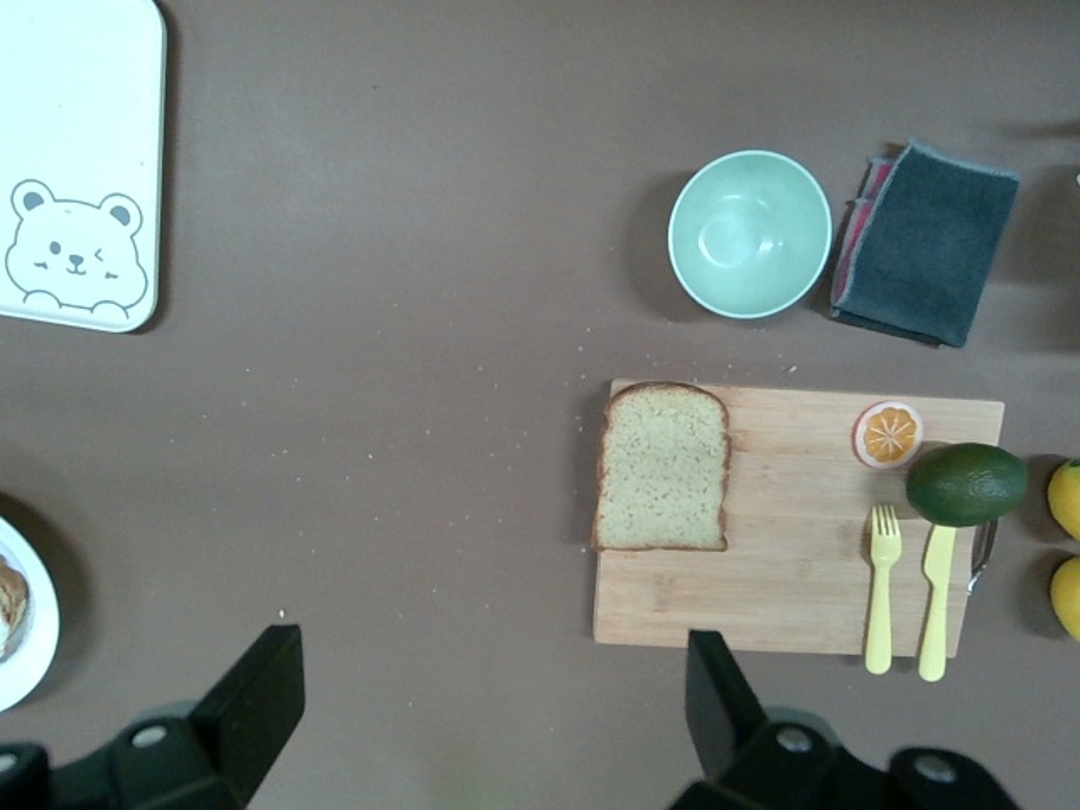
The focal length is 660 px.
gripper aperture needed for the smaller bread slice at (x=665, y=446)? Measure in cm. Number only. 10.6
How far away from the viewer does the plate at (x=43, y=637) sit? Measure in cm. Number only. 56.9
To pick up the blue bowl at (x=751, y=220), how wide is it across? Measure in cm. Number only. 11.6
